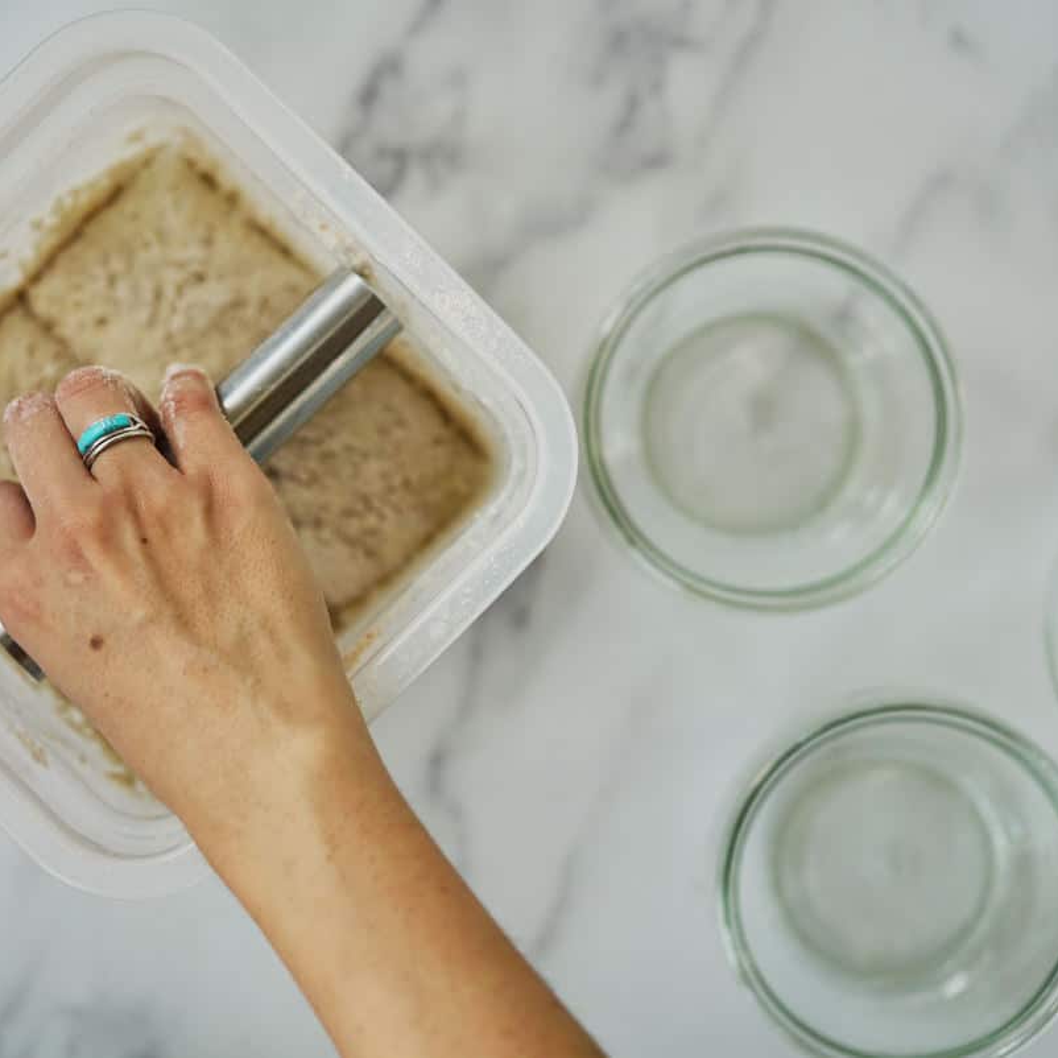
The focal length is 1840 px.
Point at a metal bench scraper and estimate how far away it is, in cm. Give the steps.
Pixel: (282, 381)
Endpoints: (7, 648), (375, 293)
Size in pixels = sqrt((375 - 7)^2 + (648 - 293)^2) = 511 px
True size ≈ 14.5 cm
Depth = focal length * true size / size in pixels = 1840 * 14.5 / 511 = 52.2 cm
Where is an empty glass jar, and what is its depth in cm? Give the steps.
Pixel: (771, 420)
Endpoints: (701, 243), (843, 594)
Size in pixels = sqrt((843 - 701)^2 + (594 - 243)^2) = 379 px
True size ≈ 12.3 cm
Depth = focal length * true size / size in pixels = 1840 * 12.3 / 379 = 59.7 cm
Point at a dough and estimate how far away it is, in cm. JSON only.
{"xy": [210, 322], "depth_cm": 55.5}
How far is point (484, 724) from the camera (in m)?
0.58
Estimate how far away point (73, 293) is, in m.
0.56
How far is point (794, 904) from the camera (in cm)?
60.1
